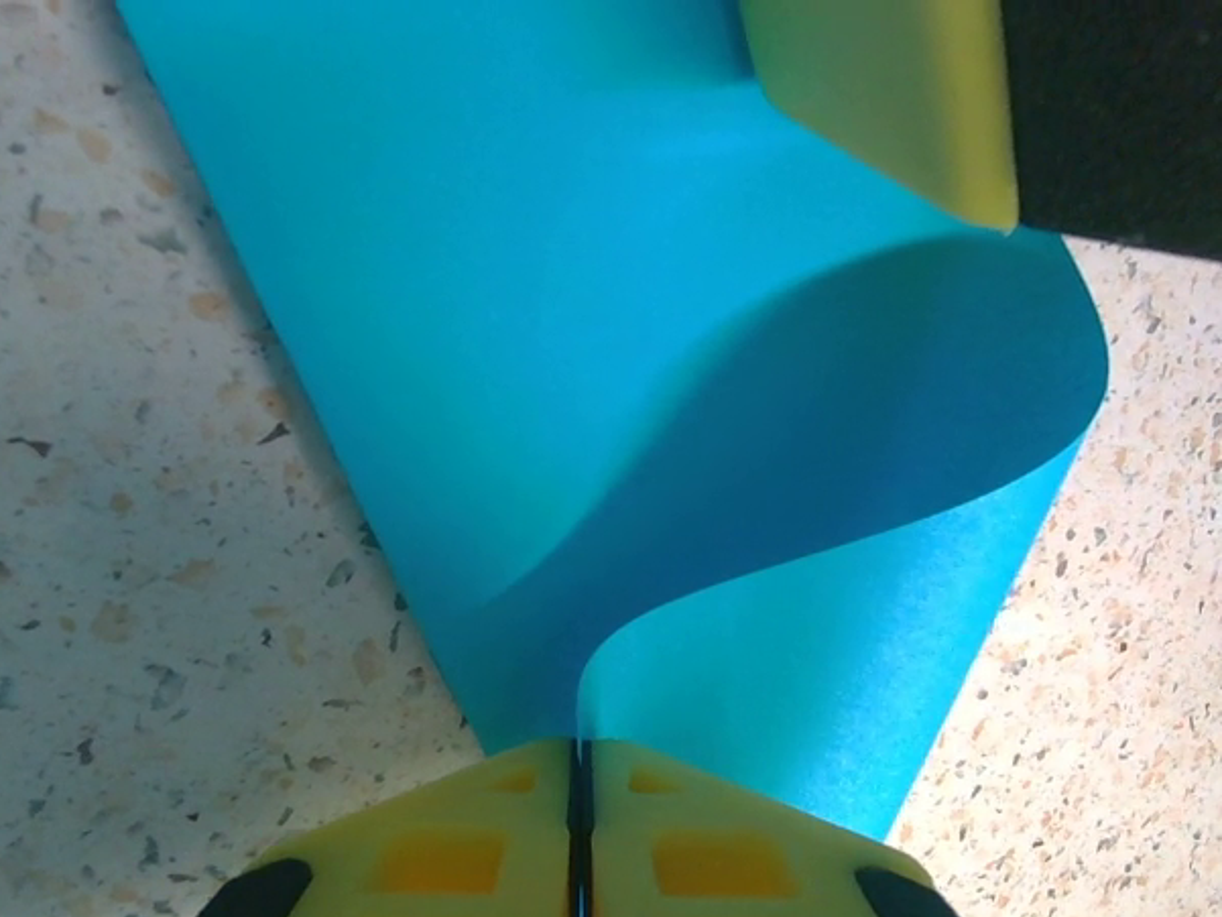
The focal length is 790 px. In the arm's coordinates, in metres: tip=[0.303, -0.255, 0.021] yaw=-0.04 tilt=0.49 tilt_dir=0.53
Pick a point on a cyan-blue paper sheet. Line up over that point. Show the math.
Cyan-blue paper sheet: pixel (704, 428)
Going straight down, the gripper lands at: (551, 738)
Offset right in the image ≈ 0.021 m
Offset up in the image ≈ 0.039 m
Image right, in the arm's axes = (cos(yaw), sin(yaw)) = (cos(-0.04), sin(-0.04)) = (0.999, -0.040)
Image up, in the arm's axes = (-sin(yaw), cos(yaw)) = (0.040, 0.999)
Move = offset right * image right + offset up * image up = 0.021 * (0.999, -0.040) + 0.039 * (0.040, 0.999) = (0.023, 0.038) m
Goal = tip + move = (0.303, -0.255) + (0.023, 0.038) = (0.326, -0.217) m
Length of the move = sqrt(0.023^2 + 0.038^2) = 0.044 m
Lined up already (within 0.02 m)? 0.044 >= 0.02, so no
